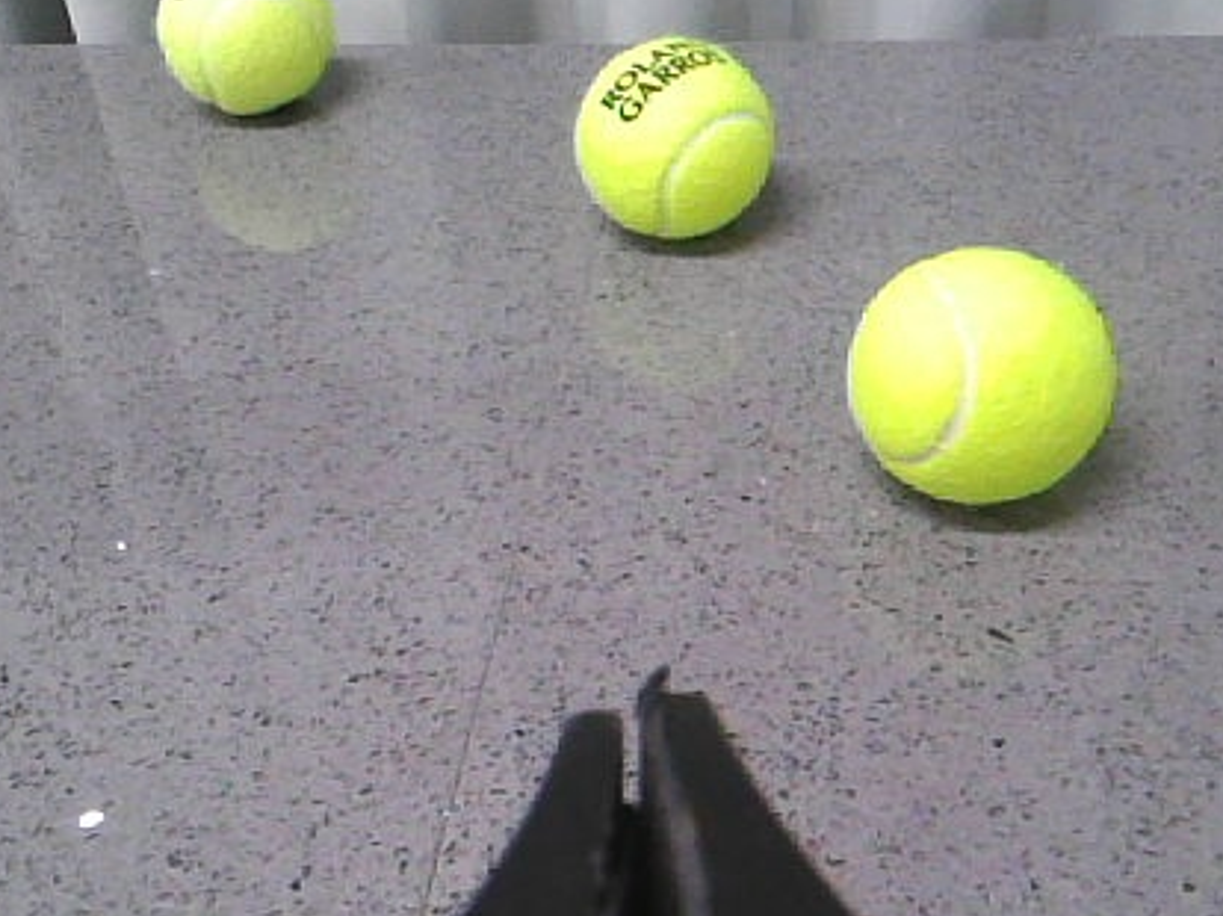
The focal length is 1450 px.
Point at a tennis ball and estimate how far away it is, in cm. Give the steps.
Position in the image: (982, 359)
Edges: (849, 376), (1118, 376)
Span in the image = 1118 - 849 = 269 px
Physical span: about 6.6 cm
Distance from the camera = focal length * physical span / span in the image = 1450 * 6.6 / 269 = 35.6 cm
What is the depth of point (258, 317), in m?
0.484
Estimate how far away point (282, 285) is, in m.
0.501
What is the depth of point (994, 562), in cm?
37.0
